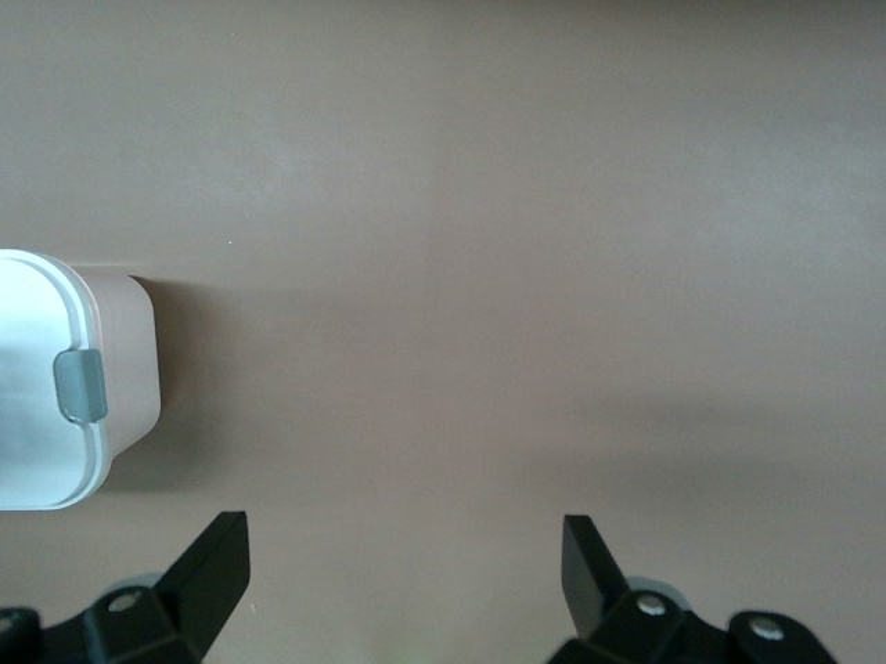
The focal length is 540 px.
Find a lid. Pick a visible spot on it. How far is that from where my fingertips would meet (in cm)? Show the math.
Where the fingertips would meet: pixel (411, 529), depth ≈ 16.4 cm
Lid: pixel (53, 404), depth ≈ 45.7 cm
Ahead = object depth − fingertip depth = 45.7 − 16.4 = 29.3 cm
Right of the fingertips ≈ -32.8 cm
Down from the fingertips ≈ 0.1 cm
Distance = √(ahead² + right² + down²) = √(29.3² + (-32.8)² + 0.1²) = 44.0 cm
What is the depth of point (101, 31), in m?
0.569
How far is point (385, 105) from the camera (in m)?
0.568
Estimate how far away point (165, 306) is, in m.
0.608
